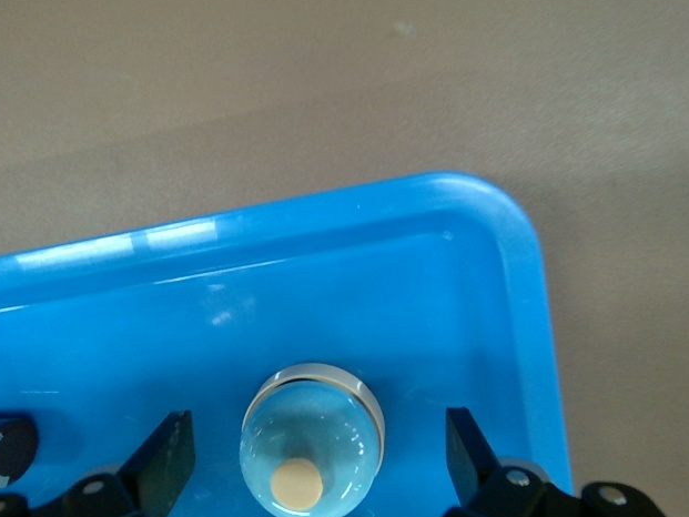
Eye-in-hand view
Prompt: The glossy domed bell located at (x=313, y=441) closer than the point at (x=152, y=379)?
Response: Yes

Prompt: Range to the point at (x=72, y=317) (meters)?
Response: 0.207 m

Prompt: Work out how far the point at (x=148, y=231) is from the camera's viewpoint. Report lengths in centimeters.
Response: 16.6 cm

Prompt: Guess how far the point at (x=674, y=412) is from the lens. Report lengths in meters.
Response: 0.188 m

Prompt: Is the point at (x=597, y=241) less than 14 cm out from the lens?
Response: No

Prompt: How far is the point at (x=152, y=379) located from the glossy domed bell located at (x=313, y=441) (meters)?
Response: 0.091 m

